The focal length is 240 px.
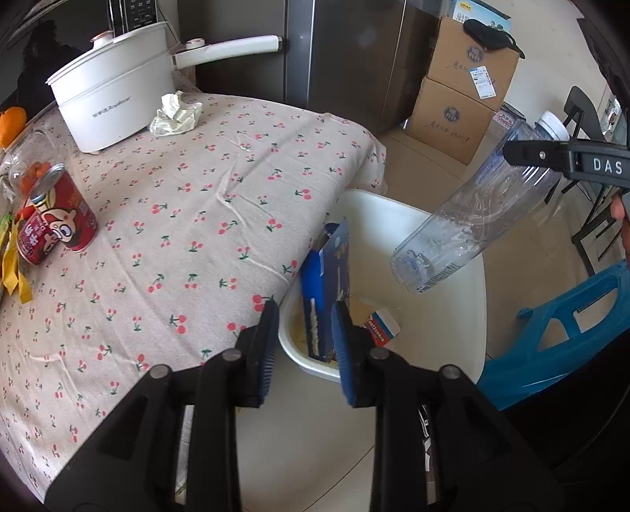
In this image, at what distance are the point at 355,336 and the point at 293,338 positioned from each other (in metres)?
0.13

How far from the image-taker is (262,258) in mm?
181

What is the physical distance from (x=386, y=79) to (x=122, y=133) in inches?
28.97

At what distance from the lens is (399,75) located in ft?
2.12

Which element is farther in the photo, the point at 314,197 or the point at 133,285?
the point at 314,197

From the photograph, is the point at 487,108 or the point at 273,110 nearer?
the point at 273,110

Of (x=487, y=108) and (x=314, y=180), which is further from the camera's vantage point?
(x=487, y=108)

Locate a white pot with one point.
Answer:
(114, 91)

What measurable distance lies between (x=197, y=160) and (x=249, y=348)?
0.24 meters

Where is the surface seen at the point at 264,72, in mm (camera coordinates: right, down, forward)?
(-94, -405, 445)

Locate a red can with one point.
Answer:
(55,221)

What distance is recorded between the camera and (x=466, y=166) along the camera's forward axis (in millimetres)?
848

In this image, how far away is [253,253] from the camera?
18.3cm

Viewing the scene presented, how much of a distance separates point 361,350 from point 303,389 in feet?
1.24

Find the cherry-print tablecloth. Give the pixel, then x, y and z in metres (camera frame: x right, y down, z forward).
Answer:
(205,221), at (-0.087, -0.024, 0.199)

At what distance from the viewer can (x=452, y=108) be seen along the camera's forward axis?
0.71m

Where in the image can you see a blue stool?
(559,331)

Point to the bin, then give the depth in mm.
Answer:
[421, 328], 349 mm

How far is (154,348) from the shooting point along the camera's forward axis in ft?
0.45

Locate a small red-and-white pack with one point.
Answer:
(382, 323)

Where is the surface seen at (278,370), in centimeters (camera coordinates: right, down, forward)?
(-4.8, 22.6, 40.6)

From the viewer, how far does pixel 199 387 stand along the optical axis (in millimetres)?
60

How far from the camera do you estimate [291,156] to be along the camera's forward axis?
0.25 meters
